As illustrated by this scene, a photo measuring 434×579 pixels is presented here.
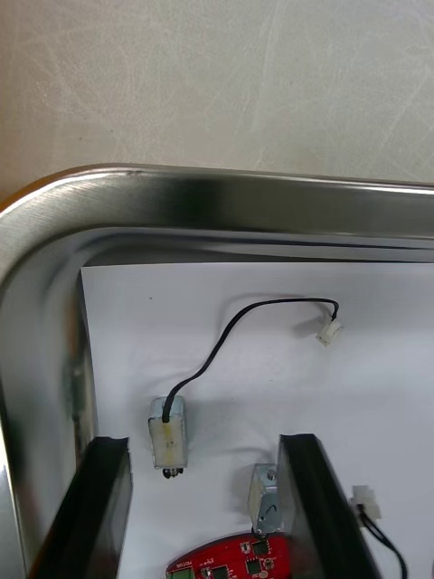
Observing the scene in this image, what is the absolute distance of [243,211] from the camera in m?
0.072

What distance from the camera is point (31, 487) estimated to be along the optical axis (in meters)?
0.092

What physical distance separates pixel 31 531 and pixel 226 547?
0.263 feet

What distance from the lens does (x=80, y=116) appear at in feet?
0.301

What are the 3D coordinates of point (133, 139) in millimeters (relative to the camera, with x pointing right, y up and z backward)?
(-20, 38, -95)

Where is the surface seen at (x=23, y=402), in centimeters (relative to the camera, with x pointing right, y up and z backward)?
(-4.5, -3.0, -8.6)

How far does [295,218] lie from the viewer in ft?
0.241

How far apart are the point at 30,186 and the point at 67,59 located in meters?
0.042

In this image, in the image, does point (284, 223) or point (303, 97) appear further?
point (303, 97)

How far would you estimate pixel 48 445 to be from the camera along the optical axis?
97mm

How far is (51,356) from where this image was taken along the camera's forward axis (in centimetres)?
9.6

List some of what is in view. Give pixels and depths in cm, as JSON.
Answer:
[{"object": "white plug", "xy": [363, 497], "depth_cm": 14.1}]

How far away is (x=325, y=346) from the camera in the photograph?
11.7cm

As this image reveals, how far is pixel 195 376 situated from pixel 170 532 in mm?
69

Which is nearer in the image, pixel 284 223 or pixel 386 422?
pixel 284 223

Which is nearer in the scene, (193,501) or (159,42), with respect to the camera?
(159,42)

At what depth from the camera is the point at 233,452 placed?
0.416 feet
